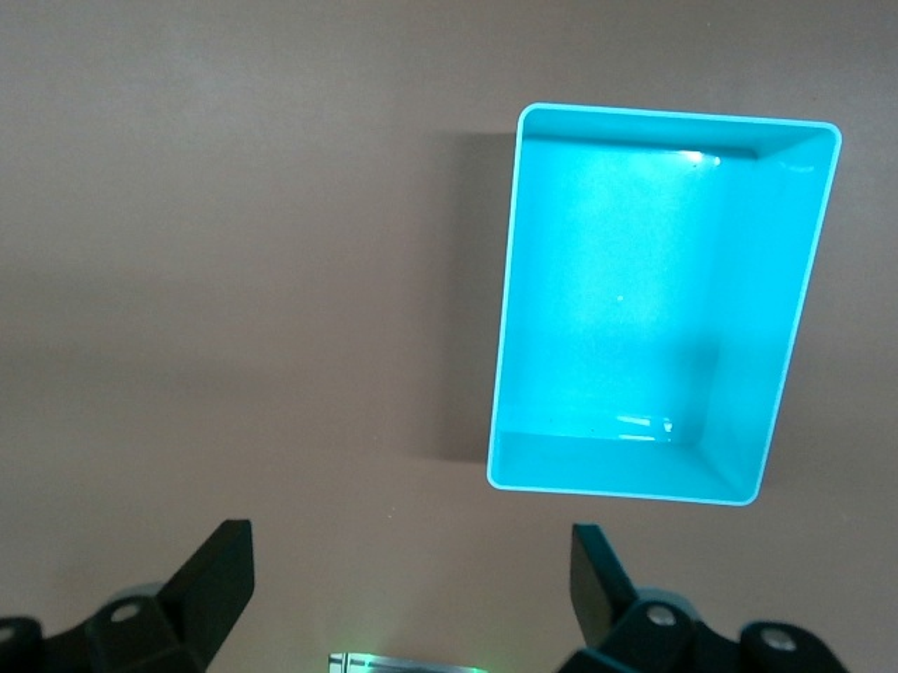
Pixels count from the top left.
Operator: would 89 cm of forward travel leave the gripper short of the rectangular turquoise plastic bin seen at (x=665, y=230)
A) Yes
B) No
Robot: B
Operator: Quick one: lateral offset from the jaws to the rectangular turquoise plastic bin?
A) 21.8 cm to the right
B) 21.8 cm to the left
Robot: A
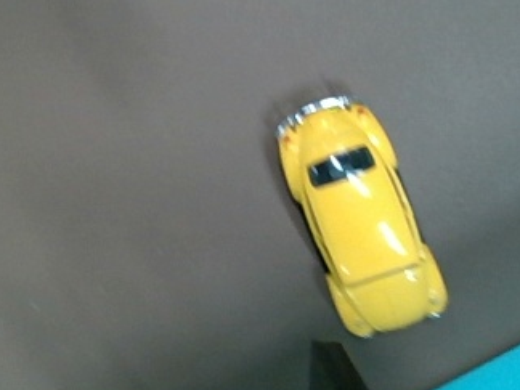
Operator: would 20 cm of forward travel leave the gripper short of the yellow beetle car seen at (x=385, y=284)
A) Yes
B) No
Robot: B
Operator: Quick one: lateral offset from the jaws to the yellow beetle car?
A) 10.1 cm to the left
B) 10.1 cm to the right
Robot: B
